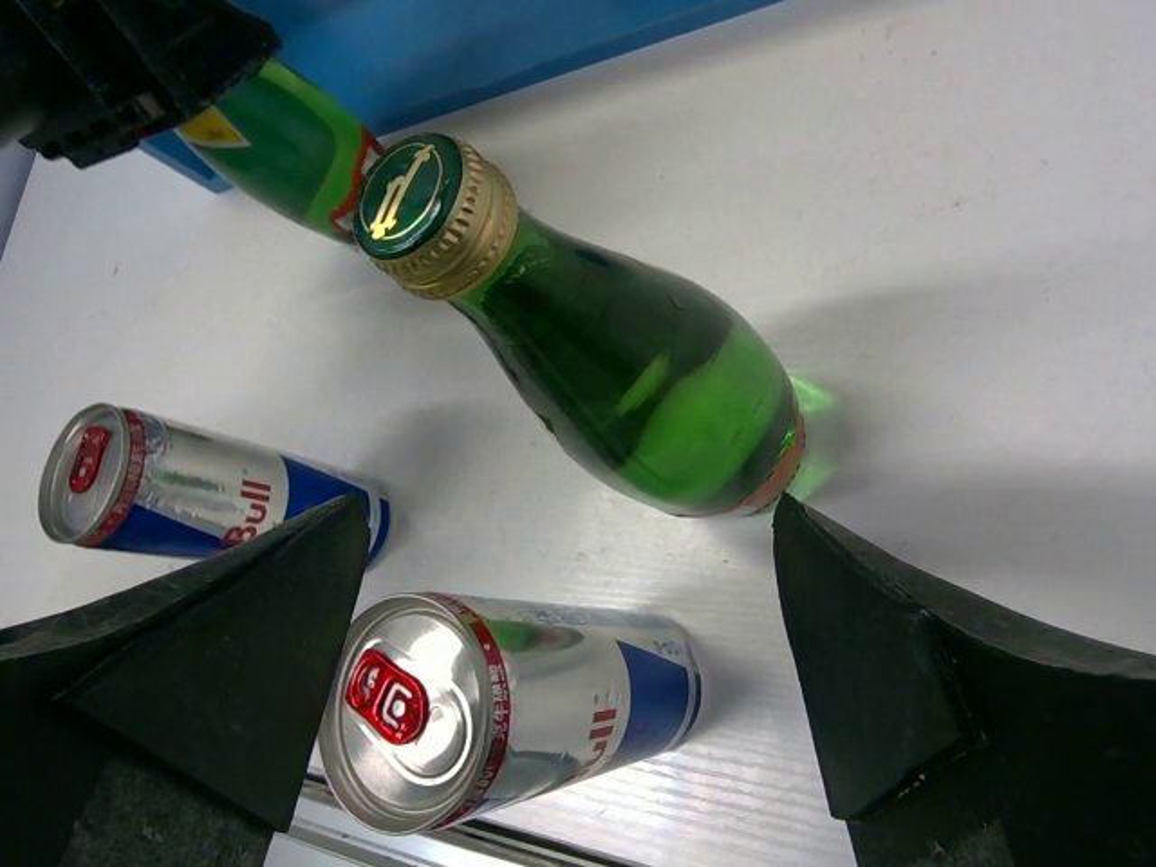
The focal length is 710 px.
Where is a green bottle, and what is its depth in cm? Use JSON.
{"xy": [647, 378], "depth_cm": 16.8}
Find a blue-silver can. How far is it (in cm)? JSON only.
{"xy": [134, 479], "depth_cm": 24.7}
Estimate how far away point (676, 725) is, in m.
0.24
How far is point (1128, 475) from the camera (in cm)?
21.6
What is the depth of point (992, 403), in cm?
23.9
